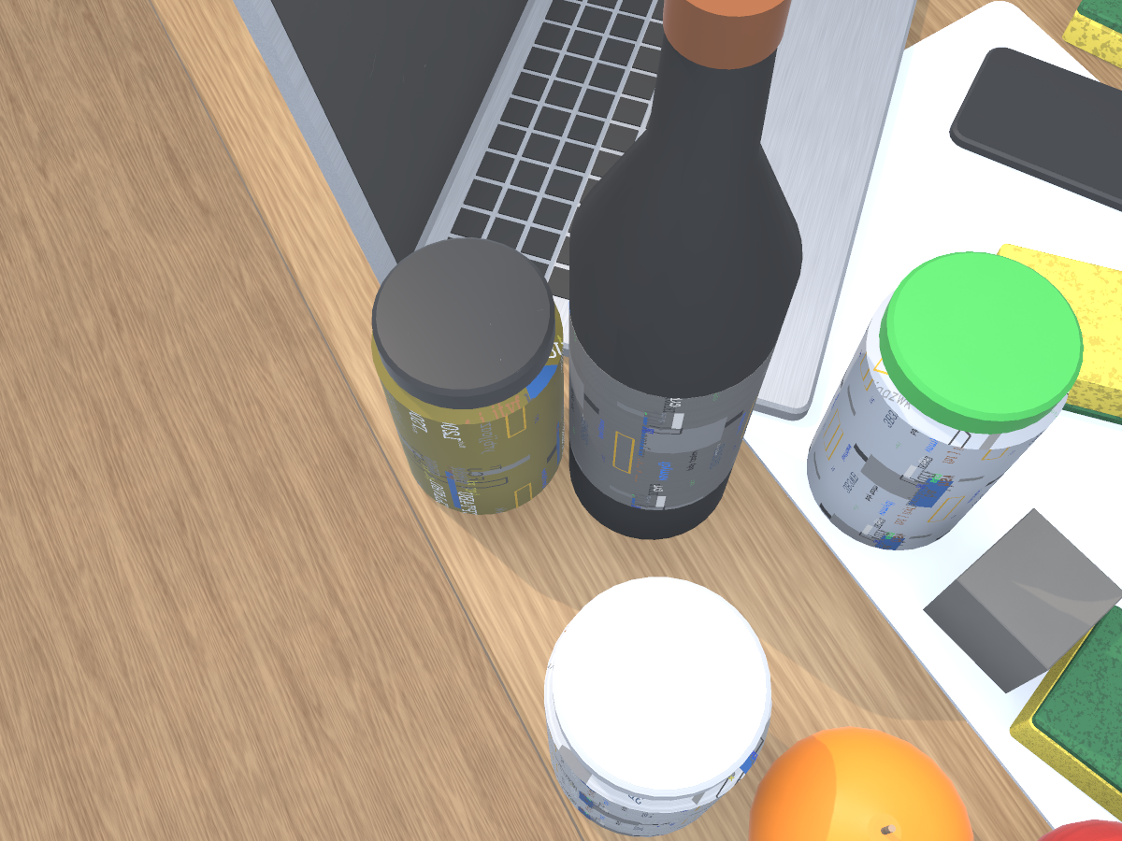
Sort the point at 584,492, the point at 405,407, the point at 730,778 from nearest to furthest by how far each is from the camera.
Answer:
the point at 730,778
the point at 405,407
the point at 584,492

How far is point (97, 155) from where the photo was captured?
1426 mm

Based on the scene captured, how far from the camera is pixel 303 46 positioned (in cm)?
42.5

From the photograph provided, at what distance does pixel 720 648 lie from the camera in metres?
0.37

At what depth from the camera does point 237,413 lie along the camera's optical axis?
1.27 m

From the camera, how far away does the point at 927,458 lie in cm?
41.6

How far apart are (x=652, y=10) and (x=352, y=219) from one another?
0.798ft

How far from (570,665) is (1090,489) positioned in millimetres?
295

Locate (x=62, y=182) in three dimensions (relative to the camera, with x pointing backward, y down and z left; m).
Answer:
(-1.409, -0.300, 0.630)

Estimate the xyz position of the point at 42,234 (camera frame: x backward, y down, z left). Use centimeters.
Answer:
(-137.6, -23.0, 64.0)

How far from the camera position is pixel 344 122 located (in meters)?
0.47

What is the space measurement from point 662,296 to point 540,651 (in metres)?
0.21

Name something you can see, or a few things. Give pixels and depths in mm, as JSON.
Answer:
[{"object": "bottle", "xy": [681, 279], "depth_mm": 331}]

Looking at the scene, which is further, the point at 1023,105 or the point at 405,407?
the point at 1023,105

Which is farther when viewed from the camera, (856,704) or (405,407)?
(856,704)

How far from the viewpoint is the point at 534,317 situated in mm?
421

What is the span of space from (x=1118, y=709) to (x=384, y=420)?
344mm

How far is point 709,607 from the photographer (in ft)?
1.23
